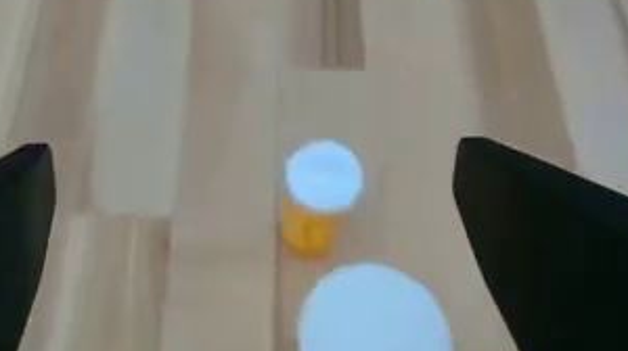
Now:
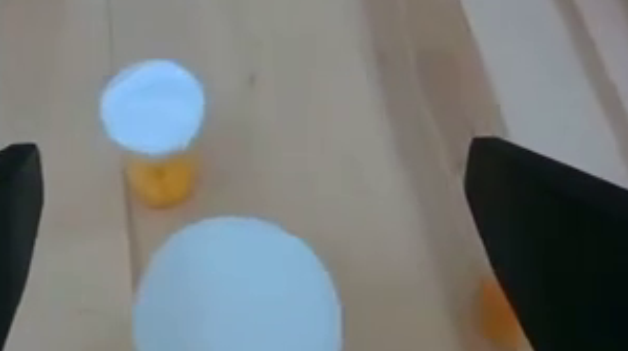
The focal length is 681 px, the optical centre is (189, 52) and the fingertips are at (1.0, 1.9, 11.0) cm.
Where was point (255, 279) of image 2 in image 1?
[391, 312]
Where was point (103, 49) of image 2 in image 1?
[272, 124]
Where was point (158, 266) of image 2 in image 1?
[315, 298]
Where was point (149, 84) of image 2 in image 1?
[326, 159]
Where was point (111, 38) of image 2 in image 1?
[281, 117]
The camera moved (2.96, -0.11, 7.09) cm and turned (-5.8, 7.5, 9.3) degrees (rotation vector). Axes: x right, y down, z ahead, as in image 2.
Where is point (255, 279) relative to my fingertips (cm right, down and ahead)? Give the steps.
In image 1: (391, 312)
Lens distortion: small
Corrected for the turn = (391, 312) rotated by (5.8, -7.5, -9.3) degrees = (324, 203)
Parallax in y = 203 - 279 = -76 px
Pixels from centre = 203 - 52 = 151 px
Depth = (focal length * move down - pixels from centre * move ahead) / parallax = (681 * (-0.11) - 151 * 7.09) / (-76) = (-74.91 - 1070.59) / (-76) = -1145.5 / (-76) = 15.1 cm
Right of the camera = (x - centre x) * depth / focal length = (255 - 189) * 15.1 / 681 = 1.5 cm
Down from the camera = (y - centre y) * depth / focal length = (279 - 52) * 15.1 / 681 = 5.0 cm
Offset = (right, down, depth) - fingertips = (1.5, 5.0, 15.1) - (1.0, 1.9, 11.0) = (0.5, 3.1, 4.1) cm
Is that point where the fingertips would close? no
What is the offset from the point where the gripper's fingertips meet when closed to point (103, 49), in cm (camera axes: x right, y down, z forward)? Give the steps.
In image 1: (272, 124)
Lens distortion: small
Corrected for the turn = (272, 124) rotated by (5.8, -7.5, -9.3) degrees = (187, 48)
Parallax in x = 187 - 103 = 84 px
Pixels from centre = 187 - 189 = -2 px
Depth = (focal length * move right - pixels from centre * move ahead) / parallax = (681 * 2.96 - (-2) * 7.09) / 84 = (2015.76 - (-14.18)) / 84 = 2029.94 / 84 = 24.2 cm
Right of the camera = (x - centre x) * depth / focal length = (103 - 189) * 24.2 / 681 = -3.1 cm
Down from the camera = (y - centre y) * depth / focal length = (49 - 52) * 24.2 / 681 = -0.1 cm
Offset = (right, down, depth) - fingertips = (-3.1, -0.1, 24.2) - (1.0, 1.9, 11.0) = (-4.1, -2.0, 13.2) cm
Is that point where the fingertips would close? no
